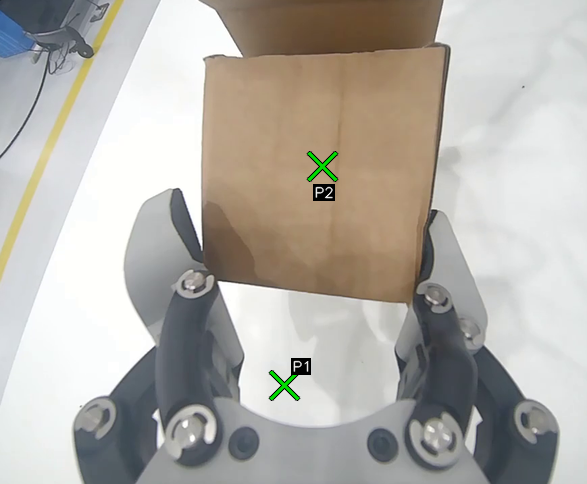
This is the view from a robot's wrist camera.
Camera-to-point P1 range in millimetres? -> 196 millimeters
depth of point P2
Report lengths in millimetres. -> 112 millimeters
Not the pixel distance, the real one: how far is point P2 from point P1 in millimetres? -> 140 millimeters
